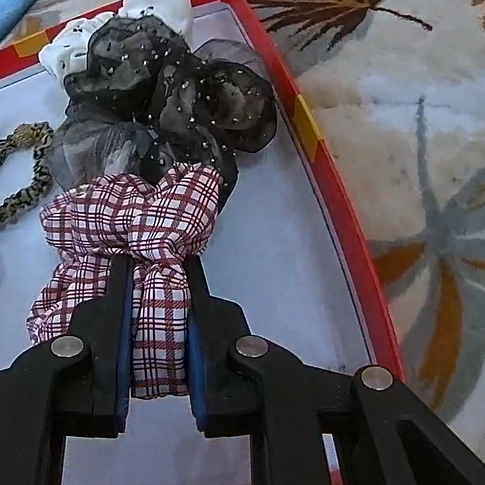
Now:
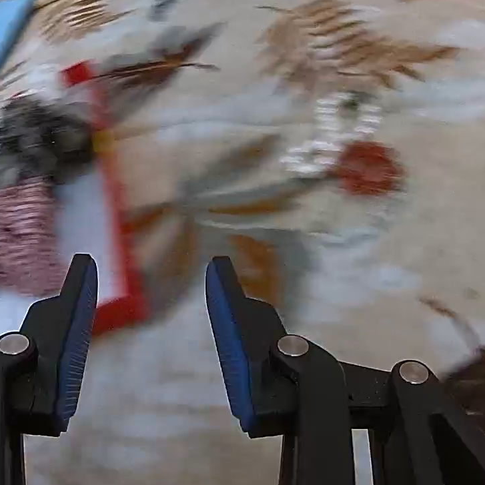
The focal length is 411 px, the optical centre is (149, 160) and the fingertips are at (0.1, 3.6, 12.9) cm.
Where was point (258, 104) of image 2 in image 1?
out of view
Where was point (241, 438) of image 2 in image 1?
out of view
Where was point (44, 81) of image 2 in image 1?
out of view
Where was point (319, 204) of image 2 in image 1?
out of view
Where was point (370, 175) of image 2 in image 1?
out of view
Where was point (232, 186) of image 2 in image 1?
out of view
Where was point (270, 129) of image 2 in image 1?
out of view
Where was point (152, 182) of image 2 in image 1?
[378, 197]
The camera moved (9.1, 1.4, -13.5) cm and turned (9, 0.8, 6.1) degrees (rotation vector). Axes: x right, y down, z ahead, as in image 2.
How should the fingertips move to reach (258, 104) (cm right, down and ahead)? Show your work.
Match in image 1: out of view, so can't triangulate
Depth: about 28.7 cm
Right of the camera: about 7.9 cm
Down from the camera: about -4.0 cm
From the fingertips = (right, down, depth) - fingertips = (7.9, -4.0, 28.7) - (0.1, 3.6, 12.9) = (7.8, -7.6, 15.8) cm
Is that point where the fingertips would close? no
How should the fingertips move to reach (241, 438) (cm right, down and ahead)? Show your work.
Match in image 1: out of view, so can't triangulate
Depth: about 15.0 cm
Right of the camera: about 4.1 cm
Down from the camera: about 12.5 cm
From the fingertips = (right, down, depth) - fingertips = (4.1, 12.5, 15.0) - (0.1, 3.6, 12.9) = (4.0, 8.9, 2.1) cm
Is that point where the fingertips would close? no
